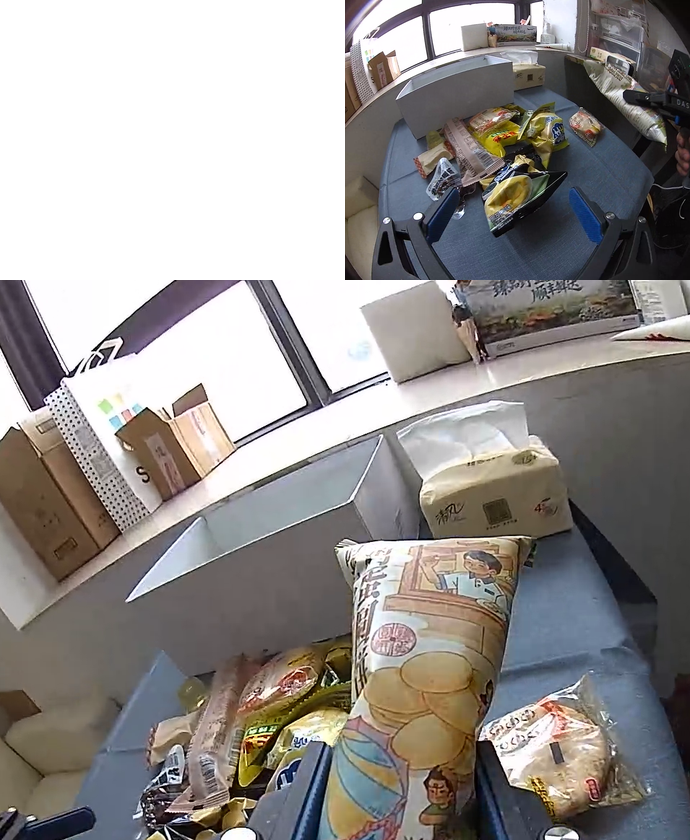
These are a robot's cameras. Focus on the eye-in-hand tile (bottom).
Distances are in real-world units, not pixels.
Length of the straight line joining point x=344, y=499 and point x=165, y=781? Tell me briefly. Looks like 15.2 inches.
Length of the straight line joining point x=643, y=630 and the tall cartoon-printed chip bag seen at x=425, y=718? Tell me briefly. Looks like 25.7 inches.
Length of the straight line joining point x=404, y=695 and point x=140, y=743? Tell me briefly. Looks like 17.7 inches.
Length of the straight line joining point x=657, y=413 and point x=582, y=660? Tell me briefly. Looks like 14.5 inches.
Please report the distance between the lens and point x=165, y=781. Tell me briefly. It's roughly 13.0 inches from the lens.
